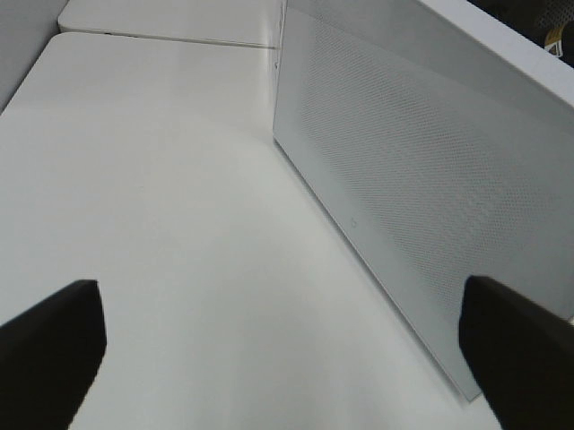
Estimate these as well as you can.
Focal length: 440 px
* **additional distance the spot at pixel (247, 339) beyond the spot at pixel (477, 244):** 8.6 centimetres
* **distance camera to the spot at pixel (268, 309):** 38.5 centimetres
* **straight-line distance the spot at pixel (419, 176) to the spot at pixel (268, 309):** 17.3 centimetres
* **closest between the spot at pixel (421, 19) and the spot at pixel (180, 353):** The spot at pixel (421, 19)
* **the spot at pixel (244, 417) distance from the spot at pixel (247, 339):** 6.0 centimetres
* **viewer distance to the spot at pixel (244, 417):** 32.5 centimetres
* **estimated depth of the spot at pixel (419, 176):** 31.0 centimetres
